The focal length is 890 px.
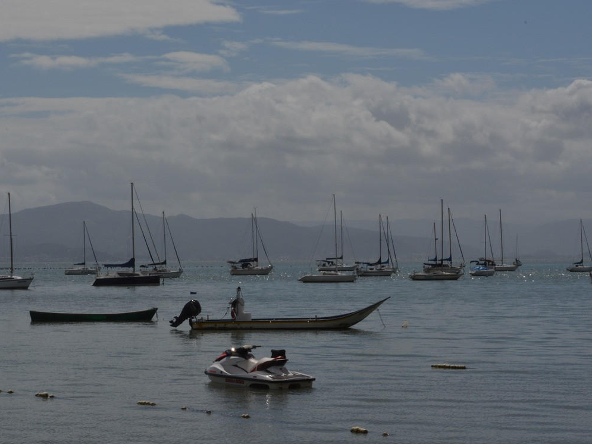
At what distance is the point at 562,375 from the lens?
32.6 meters

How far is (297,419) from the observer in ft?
80.5

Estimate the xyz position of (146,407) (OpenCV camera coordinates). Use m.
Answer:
(-4.44, 5.50, 26.36)

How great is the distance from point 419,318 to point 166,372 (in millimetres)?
33339

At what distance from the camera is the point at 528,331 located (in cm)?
5211

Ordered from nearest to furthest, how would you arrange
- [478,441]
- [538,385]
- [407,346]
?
[478,441]
[538,385]
[407,346]

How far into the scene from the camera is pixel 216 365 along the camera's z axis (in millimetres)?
31340

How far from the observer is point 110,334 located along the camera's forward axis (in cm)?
5167

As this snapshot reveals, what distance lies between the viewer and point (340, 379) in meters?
32.2

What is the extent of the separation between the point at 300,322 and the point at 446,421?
98.0 ft

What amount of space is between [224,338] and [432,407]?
81.1ft

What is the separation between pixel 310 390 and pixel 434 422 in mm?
6437

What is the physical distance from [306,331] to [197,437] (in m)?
31.0

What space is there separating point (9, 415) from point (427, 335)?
29.4 meters

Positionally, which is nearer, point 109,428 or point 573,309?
point 109,428

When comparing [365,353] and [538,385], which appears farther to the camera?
[365,353]

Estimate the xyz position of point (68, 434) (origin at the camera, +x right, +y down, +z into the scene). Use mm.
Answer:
(-5801, 5415, 22699)

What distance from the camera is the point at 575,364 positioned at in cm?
3580

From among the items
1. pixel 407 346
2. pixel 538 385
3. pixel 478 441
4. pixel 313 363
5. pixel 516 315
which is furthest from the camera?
pixel 516 315

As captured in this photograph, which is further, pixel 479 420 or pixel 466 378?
pixel 466 378

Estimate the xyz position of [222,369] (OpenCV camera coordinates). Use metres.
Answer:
(-2.53, 5.09, 30.83)

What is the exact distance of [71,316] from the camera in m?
60.9

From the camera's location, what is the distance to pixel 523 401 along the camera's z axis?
2699 cm
